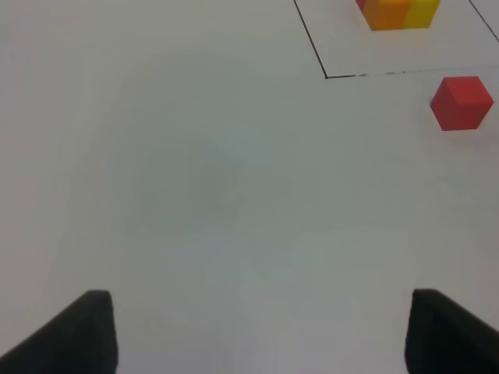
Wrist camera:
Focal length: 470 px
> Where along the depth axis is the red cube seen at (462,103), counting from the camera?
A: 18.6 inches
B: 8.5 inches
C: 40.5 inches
A
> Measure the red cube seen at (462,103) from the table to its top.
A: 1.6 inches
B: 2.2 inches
A
